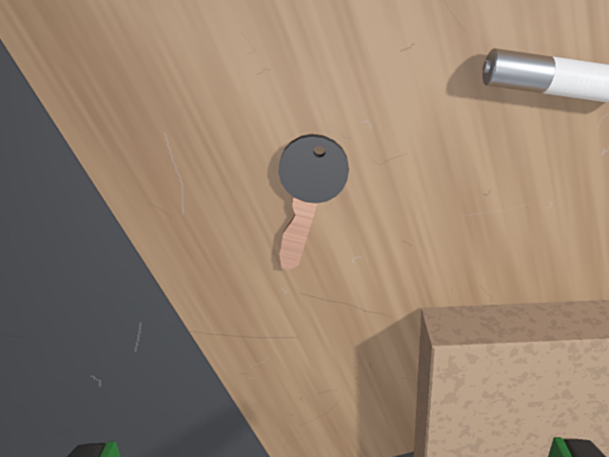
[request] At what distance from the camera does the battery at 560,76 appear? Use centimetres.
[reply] 13.3
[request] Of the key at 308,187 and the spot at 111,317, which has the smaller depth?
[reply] key at 308,187
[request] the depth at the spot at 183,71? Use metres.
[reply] 0.148
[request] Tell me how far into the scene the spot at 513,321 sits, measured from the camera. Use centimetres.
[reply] 17.3
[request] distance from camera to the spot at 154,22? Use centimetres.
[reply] 14.2
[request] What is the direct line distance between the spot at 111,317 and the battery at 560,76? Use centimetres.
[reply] 17.9
